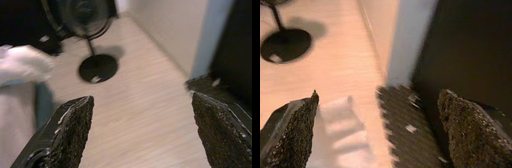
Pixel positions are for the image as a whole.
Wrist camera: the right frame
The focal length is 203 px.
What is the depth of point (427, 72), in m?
0.83
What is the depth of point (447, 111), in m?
0.10
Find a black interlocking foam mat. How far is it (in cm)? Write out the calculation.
Pixel: (410, 152)
Edges: (391, 160), (434, 138)
Span in pixels = √((434 - 391)² + (160 - 138)²) = 48 px
Actual span ≈ 19.9 cm
Depth = focal length × actual span / span in pixels = 203 × 19.9 / 48 = 84.2 cm
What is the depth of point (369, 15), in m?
1.17
